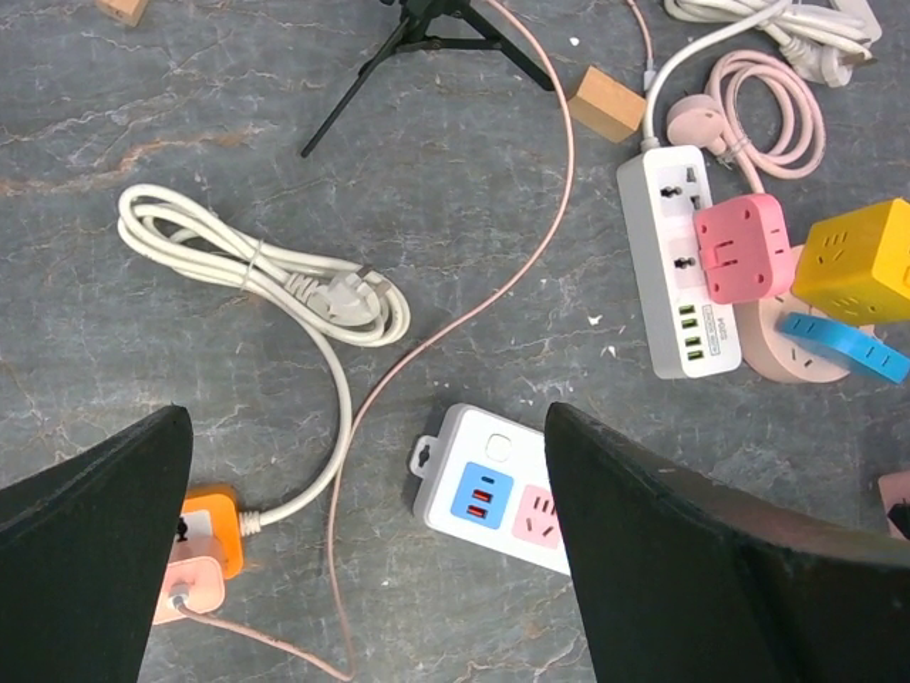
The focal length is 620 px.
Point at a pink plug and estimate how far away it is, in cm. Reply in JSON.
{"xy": [747, 262], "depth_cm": 37.8}
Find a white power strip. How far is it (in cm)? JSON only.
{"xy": [482, 501], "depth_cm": 37.6}
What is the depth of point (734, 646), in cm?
7.3
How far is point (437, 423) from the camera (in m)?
0.405
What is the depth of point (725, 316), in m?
0.419
